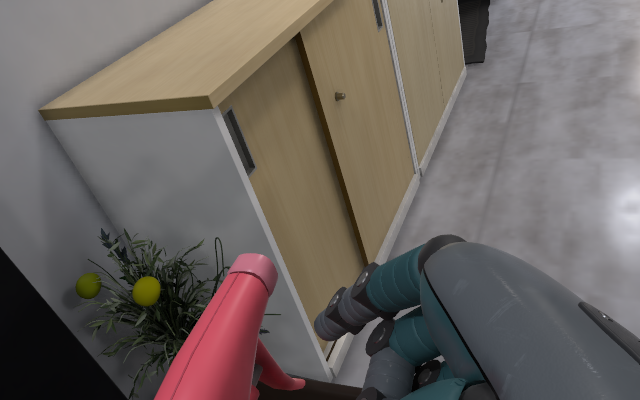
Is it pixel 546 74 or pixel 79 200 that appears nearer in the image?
pixel 79 200

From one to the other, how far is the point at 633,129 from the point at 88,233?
1725 millimetres

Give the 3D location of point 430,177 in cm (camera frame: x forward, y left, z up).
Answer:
(180.2, -39.9, 8.1)

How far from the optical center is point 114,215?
3.720ft

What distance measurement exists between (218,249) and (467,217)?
85.9 cm

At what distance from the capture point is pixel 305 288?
3.798ft

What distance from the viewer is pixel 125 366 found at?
1.212 m

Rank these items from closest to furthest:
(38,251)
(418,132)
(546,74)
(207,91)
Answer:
(207,91) < (38,251) < (418,132) < (546,74)

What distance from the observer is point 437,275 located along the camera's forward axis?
12.4 centimetres

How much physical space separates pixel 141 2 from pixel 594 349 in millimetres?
1333

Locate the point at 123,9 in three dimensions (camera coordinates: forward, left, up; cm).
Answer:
(117.3, 46.2, 44.8)

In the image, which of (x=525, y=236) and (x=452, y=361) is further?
(x=525, y=236)

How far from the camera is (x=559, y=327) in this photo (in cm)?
9.2

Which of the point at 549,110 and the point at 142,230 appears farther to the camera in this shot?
the point at 549,110

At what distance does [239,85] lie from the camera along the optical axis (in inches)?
33.75

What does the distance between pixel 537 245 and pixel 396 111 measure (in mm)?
582

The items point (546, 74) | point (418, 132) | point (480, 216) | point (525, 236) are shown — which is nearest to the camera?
point (525, 236)

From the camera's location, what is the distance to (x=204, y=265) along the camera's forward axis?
1.113 meters

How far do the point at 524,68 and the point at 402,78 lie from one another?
97.8 cm

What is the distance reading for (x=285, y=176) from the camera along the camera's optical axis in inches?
41.95

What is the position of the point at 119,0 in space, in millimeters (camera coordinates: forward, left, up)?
(1163, 467, 465)

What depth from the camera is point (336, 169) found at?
1.251 metres

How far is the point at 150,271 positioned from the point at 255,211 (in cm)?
21.5
